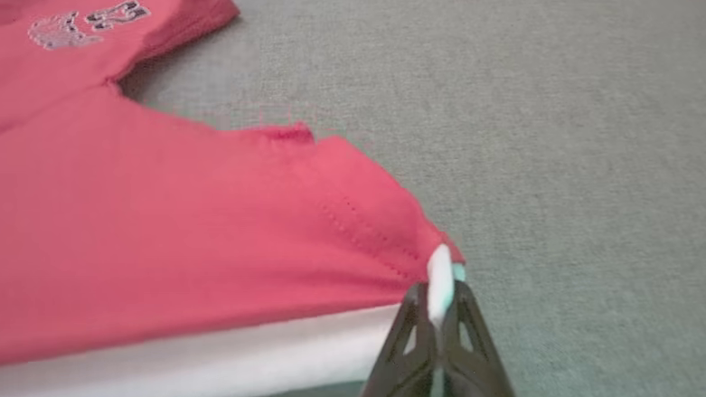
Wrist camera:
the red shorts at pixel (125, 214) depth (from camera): 18.6 centimetres.
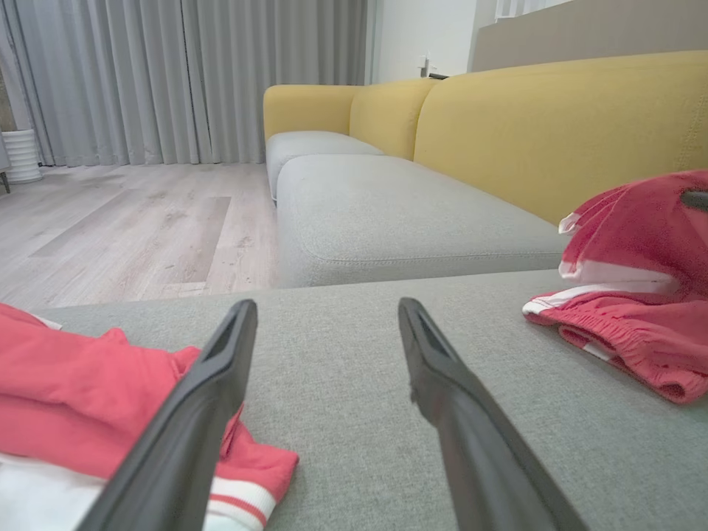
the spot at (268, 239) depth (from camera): 155.6 centimetres.
